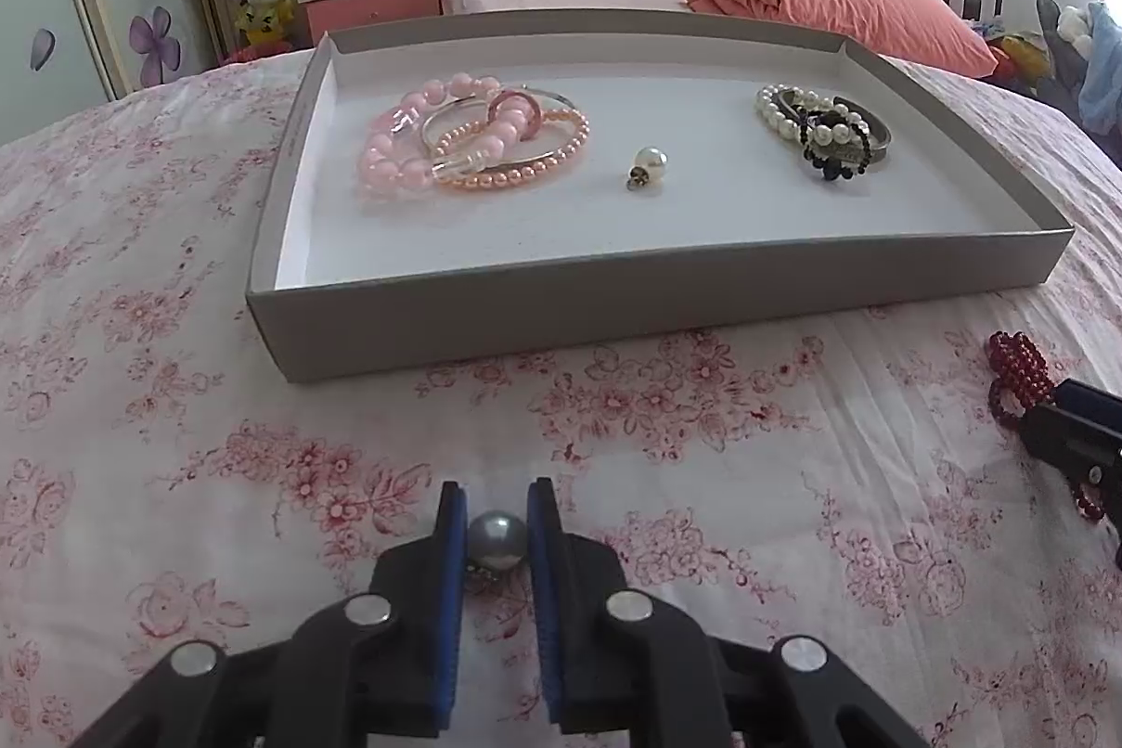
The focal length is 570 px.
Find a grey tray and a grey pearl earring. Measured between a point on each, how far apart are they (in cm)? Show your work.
Grey tray: at (639, 312), depth ≈ 14.9 cm
Grey pearl earring: at (497, 541), depth ≈ 11.7 cm
Difference in the image plane ≈ 6.4 cm
Depth difference = 14.9 − 11.7 = 3.2 cm
Distance = √(difference in the image plane² + depth difference²) = √(6.4² + 3.2²) = 7.2 cm
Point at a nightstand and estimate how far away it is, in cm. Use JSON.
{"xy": [370, 1], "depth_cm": 153.2}
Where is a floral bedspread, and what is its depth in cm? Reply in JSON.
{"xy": [36, 462], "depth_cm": 13.7}
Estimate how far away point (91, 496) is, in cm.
13.0
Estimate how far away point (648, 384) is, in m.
0.15
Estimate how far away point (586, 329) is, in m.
0.15
